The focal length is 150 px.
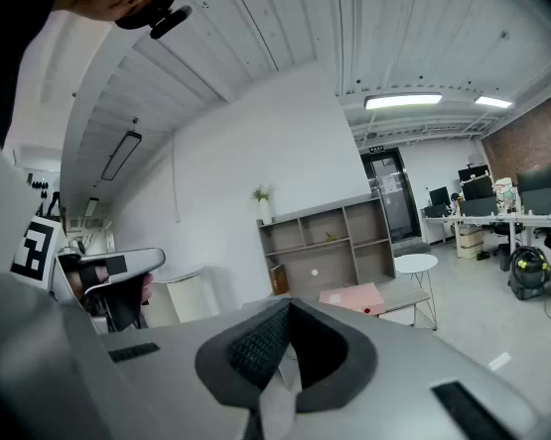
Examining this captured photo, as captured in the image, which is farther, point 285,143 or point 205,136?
point 205,136

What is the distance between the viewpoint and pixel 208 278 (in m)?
1.43

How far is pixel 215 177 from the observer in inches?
55.31

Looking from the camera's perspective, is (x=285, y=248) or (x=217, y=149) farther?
(x=217, y=149)

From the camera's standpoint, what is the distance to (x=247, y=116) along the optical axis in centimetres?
130.3

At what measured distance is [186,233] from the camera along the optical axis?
5.093 feet

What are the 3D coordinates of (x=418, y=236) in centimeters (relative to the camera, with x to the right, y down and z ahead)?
(340.6, 35.8, 263.1)

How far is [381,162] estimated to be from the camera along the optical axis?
3022mm

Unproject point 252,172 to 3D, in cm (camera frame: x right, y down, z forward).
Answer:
(-19.9, -40.4, 126.0)

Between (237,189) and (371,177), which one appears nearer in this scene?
(237,189)

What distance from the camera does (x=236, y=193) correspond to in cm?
131.3

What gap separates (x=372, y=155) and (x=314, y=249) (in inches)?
136.42

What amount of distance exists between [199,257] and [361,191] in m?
1.63

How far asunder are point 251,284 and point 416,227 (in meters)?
3.88

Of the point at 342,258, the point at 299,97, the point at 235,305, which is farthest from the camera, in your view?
the point at 235,305

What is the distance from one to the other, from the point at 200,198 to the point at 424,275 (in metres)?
2.59

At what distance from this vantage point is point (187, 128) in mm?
1631

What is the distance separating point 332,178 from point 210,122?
4.806 feet

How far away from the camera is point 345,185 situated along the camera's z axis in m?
0.99

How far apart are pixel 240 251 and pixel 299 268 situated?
535 mm

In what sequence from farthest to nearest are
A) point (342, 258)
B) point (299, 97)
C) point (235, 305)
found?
point (235, 305)
point (299, 97)
point (342, 258)

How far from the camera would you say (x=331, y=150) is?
3.386ft

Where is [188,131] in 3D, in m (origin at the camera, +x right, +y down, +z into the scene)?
(-1.107, -1.107, 1.617)
